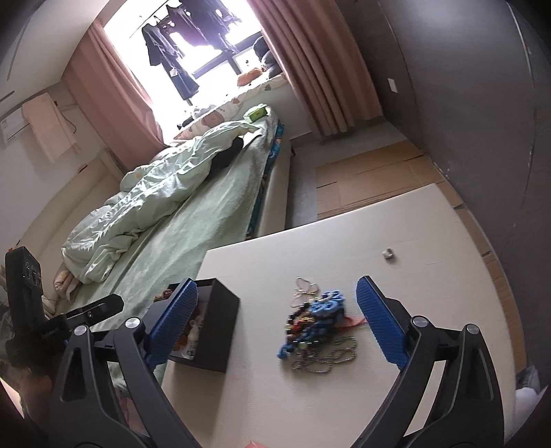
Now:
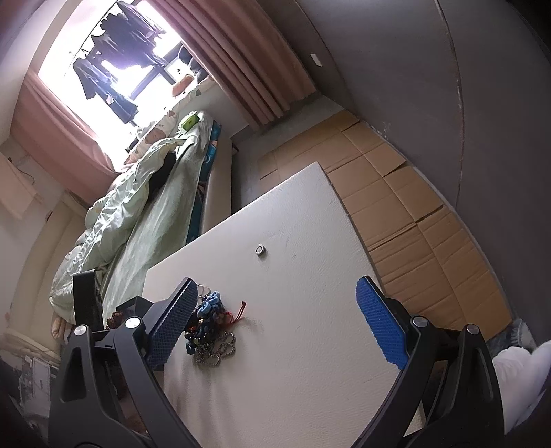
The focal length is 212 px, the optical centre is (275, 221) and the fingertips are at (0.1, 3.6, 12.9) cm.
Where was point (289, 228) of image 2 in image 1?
[419, 238]
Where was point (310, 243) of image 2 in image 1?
[443, 255]
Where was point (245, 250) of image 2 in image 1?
[369, 251]
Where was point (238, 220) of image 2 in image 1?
[354, 220]
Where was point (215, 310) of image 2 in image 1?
[341, 311]
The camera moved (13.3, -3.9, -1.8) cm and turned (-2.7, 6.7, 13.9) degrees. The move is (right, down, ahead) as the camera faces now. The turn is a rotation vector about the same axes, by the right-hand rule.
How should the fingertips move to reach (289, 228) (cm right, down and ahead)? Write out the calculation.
Same point in image 1: (419, 238)
Lens distortion: too large to triangulate
Estimated depth ≈ 25.7 cm
Right of the camera = (x - centre x) × depth / focal length = (289 - 275) × 25.7 / 212 = 1.7 cm
Down from the camera = (y - centre y) × depth / focal length = (228 - 221) × 25.7 / 212 = 0.8 cm
Offset = (right, down, depth) - fingertips = (1.7, 0.8, 25.7) - (0.1, 3.6, 12.9) = (1.6, -2.8, 12.8) cm
Between the fingers? no
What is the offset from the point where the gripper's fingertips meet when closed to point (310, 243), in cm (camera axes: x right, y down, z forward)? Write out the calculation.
Same point in image 1: (443, 255)
Lens distortion: too large to triangulate
Estimated depth ≈ 22.6 cm
Right of the camera ≈ 3.7 cm
Down from the camera ≈ 2.5 cm
Offset = (right, down, depth) - fingertips = (3.7, 2.5, 22.6) - (0.1, 3.6, 12.9) = (3.6, -1.1, 9.7) cm
Between the fingers? no
